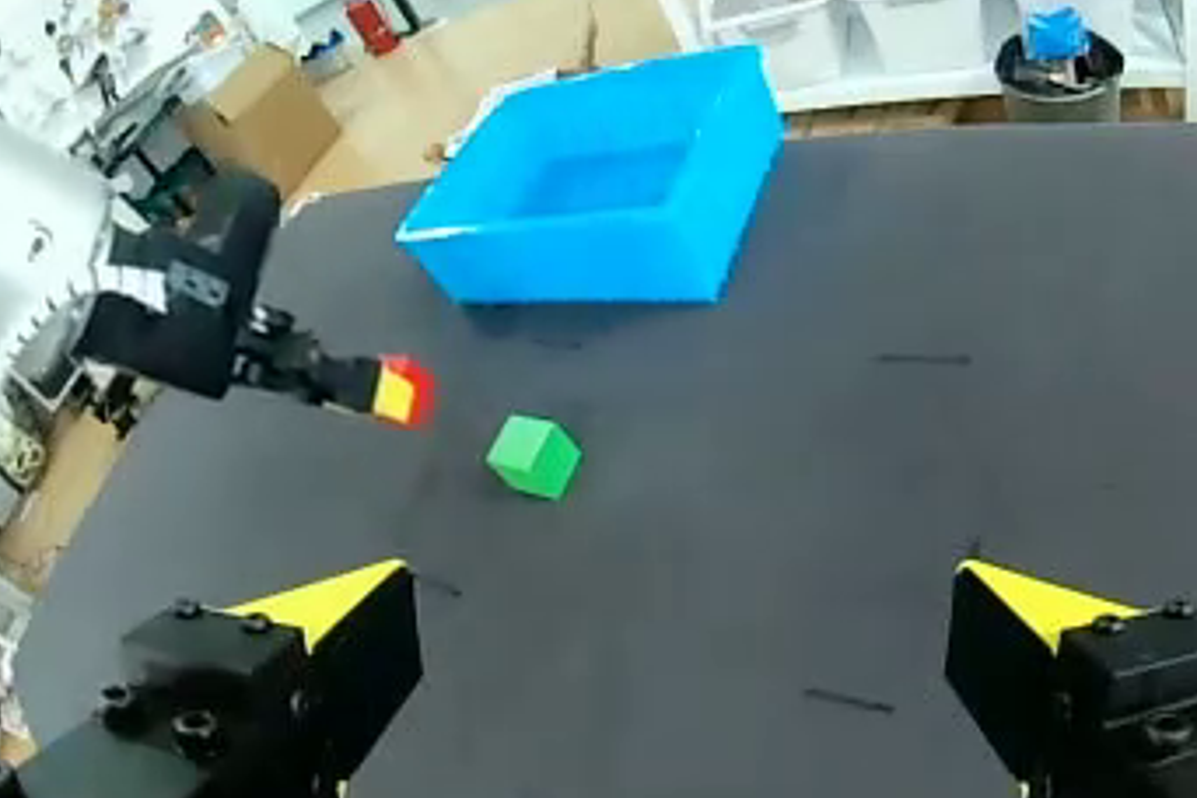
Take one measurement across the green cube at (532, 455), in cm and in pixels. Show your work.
Real size ~ 4.5 cm
Endpoints: (494, 436), (573, 475)
Size in pixels = sqrt((573 - 494)**2 + (475 - 436)**2) = 88 px
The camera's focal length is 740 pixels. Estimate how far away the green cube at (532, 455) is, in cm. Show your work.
Distance from the camera = focal length * real size / size in pixels = 740 * 4.5 / 88 = 37.8 cm
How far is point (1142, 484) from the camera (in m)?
0.255
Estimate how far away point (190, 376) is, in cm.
26.6
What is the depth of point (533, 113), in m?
0.560
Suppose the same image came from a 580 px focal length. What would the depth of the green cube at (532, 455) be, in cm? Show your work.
Distance from the camera = focal length * real size / size in pixels = 580 * 4.5 / 88 = 29.7 cm
